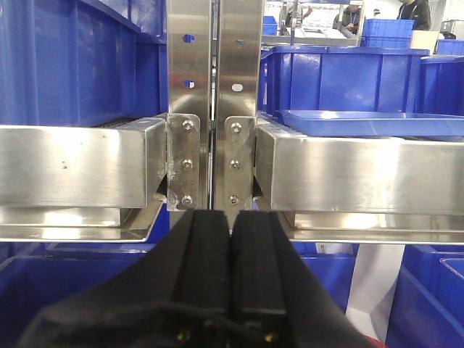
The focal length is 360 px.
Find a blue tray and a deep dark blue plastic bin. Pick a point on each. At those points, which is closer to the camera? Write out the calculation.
Blue tray: pixel (316, 123), depth ≈ 52.5 cm
Deep dark blue plastic bin: pixel (350, 79), depth ≈ 79.0 cm
Depths: 52.5 < 79.0
Answer: blue tray
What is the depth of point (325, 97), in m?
0.794
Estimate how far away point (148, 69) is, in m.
0.703
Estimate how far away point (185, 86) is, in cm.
39.8
